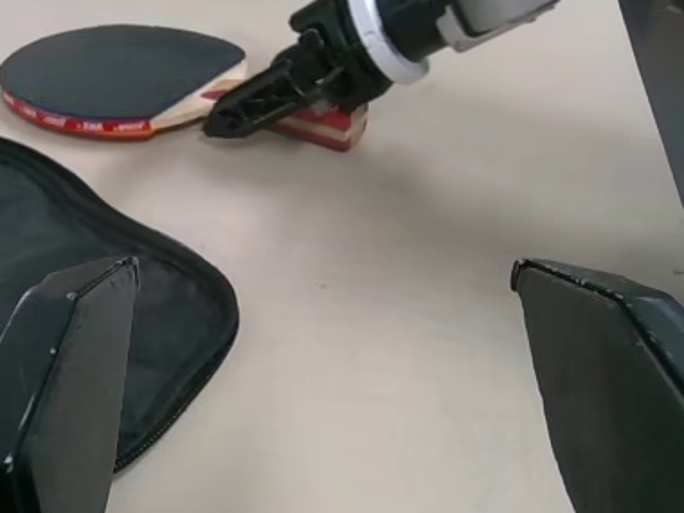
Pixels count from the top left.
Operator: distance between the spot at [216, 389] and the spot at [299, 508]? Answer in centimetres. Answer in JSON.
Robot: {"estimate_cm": 5.5}
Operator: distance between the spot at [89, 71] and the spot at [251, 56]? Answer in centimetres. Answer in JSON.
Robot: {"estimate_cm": 10.8}
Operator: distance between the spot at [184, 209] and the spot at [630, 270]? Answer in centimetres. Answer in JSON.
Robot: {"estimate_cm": 20.6}
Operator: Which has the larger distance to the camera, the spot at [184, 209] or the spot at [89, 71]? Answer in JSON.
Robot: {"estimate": "spot at [89, 71]"}
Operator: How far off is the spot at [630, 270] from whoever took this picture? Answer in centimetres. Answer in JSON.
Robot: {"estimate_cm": 32.7}
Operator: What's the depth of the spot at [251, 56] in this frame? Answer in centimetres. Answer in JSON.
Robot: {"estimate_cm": 47.0}
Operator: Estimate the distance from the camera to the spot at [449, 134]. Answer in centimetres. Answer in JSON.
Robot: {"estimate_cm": 40.9}
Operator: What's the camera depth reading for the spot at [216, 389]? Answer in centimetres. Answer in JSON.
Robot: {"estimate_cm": 25.7}
